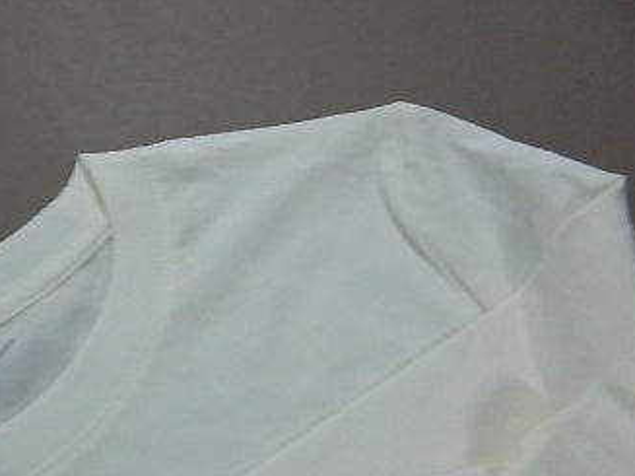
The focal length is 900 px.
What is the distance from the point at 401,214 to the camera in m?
0.379

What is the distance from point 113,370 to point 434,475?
4.82 inches

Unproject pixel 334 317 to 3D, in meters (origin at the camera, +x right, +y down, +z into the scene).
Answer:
(0.006, 0.031, 0.356)

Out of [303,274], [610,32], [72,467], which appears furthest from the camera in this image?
[610,32]

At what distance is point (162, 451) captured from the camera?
0.326m

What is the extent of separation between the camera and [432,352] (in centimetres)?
35.6

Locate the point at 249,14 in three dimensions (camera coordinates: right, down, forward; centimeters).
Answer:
(-3.1, -10.3, 41.1)

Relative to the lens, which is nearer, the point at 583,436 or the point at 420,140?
the point at 583,436

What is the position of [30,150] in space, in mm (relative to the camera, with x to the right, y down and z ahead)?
(-120, -37, 368)

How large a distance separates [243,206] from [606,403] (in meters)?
0.156

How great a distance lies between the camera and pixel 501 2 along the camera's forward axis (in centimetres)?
43.3

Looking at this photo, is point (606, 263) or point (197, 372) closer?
point (197, 372)

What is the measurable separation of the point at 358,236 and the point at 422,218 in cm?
2.8

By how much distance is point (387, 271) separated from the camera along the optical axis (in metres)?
0.368

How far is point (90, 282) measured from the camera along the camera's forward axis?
1.144 feet

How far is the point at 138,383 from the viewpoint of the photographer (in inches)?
13.18

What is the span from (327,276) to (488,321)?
64mm

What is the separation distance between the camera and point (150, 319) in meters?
0.345

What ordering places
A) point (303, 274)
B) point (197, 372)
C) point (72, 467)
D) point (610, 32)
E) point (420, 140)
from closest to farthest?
point (72, 467) → point (197, 372) → point (303, 274) → point (420, 140) → point (610, 32)

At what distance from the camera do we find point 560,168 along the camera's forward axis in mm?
382

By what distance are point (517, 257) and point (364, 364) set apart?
0.261ft

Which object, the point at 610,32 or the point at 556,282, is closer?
the point at 556,282

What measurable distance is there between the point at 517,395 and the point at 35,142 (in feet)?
0.712
